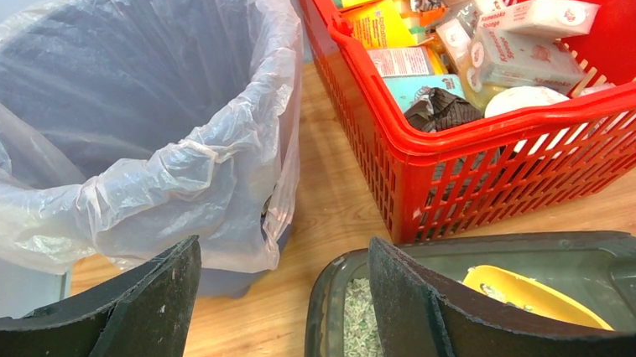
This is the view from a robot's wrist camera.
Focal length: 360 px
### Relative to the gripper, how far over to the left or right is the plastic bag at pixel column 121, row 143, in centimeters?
17.9 centimeters to the left

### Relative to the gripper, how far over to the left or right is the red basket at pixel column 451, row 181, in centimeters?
13.6 centimeters to the right

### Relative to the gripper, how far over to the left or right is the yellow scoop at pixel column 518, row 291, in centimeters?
18.0 centimeters to the right

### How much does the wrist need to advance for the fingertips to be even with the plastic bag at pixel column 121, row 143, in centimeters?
21.4 centimeters

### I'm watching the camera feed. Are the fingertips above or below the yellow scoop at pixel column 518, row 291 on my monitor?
above

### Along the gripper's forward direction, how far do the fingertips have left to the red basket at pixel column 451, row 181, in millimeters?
119 millimeters

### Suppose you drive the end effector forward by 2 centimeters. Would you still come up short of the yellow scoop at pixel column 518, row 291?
yep

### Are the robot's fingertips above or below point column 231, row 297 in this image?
above

